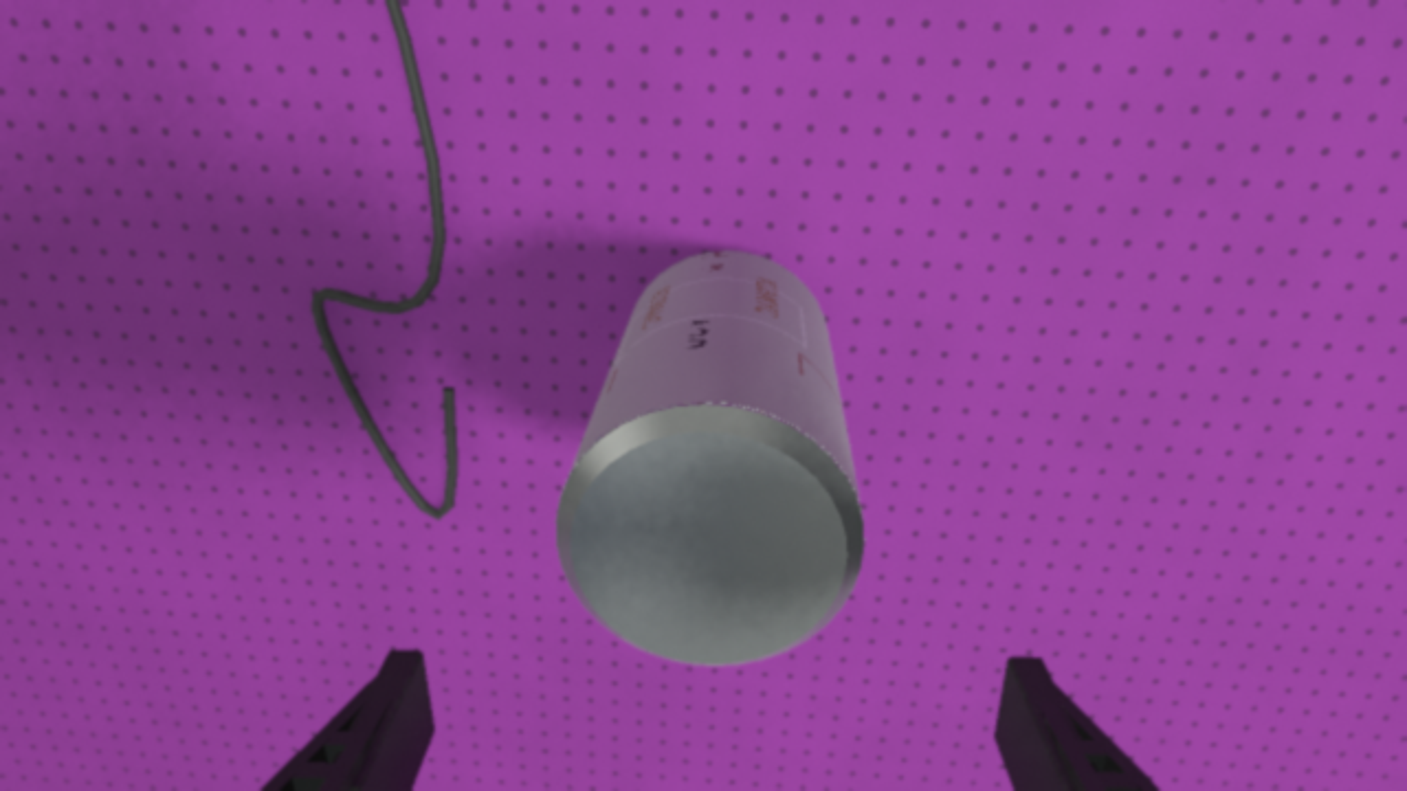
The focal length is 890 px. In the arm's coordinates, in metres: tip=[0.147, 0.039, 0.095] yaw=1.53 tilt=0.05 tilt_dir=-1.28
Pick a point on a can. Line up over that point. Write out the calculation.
Can: at (715, 471)
Spot straight below the gripper: (723, 546)
Error right in the picture: about -0.002 m
Error up in the picture: about 0.018 m
Picture right, in the arm's axes = (cos(yaw), sin(yaw)) = (cos(1.53), sin(1.53)) = (0.041, 0.999)
Picture up, in the arm's axes = (-sin(yaw), cos(yaw)) = (-0.999, 0.041)
Move = error right * picture right + error up * picture up = -0.002 * (0.041, 0.999) + 0.018 * (-0.999, 0.041) = (-0.018, -0.001) m
Goal = tip + move = (0.147, 0.039) + (-0.018, -0.001) = (0.129, 0.038) m
Distance to move = sqrt((-0.018)^2 + (-0.001)^2) = 0.018 m
Already lined up (within 0.02 m)? 0.018 < 0.02, so yes
